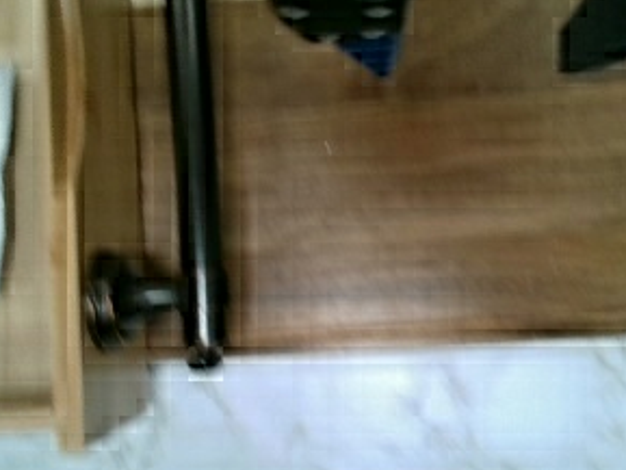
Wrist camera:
Find the distance between the spot at pixel (588, 343) and the camera. In millimetres, please. Answer: 382 mm
Find the distance between the spot at pixel (287, 302) and the camera. In millimetres, please. Answer: 388 mm
Find the distance between the spot at pixel (313, 432) and the camera. In millimetres, please. Answer: 396 mm
Find the distance between the brown tray at (462, 200) and the camera. In millimetres, please. Answer: 382 mm
